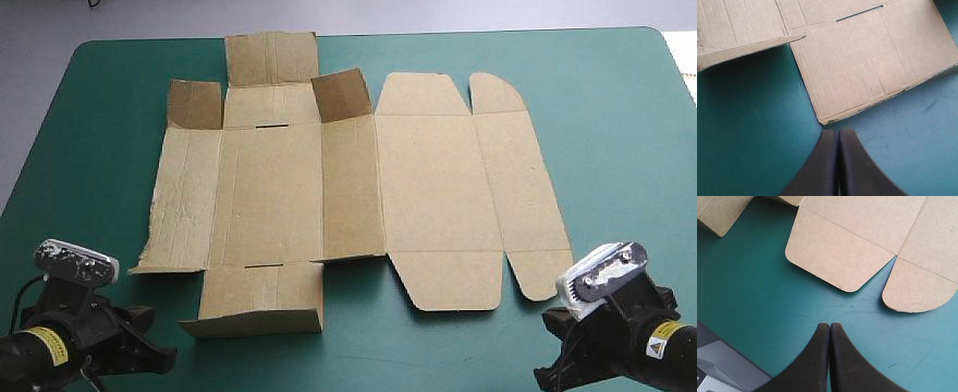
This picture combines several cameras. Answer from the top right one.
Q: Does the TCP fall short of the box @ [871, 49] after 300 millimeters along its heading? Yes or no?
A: no
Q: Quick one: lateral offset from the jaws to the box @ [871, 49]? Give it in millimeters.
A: right 41 millimeters
